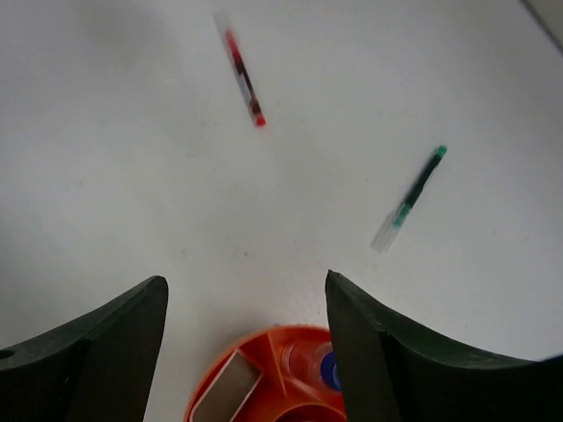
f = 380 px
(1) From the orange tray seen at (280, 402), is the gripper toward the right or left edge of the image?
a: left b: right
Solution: a
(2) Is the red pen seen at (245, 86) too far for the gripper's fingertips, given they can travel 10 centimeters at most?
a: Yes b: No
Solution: a
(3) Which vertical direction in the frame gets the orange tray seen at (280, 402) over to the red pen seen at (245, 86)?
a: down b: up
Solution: b
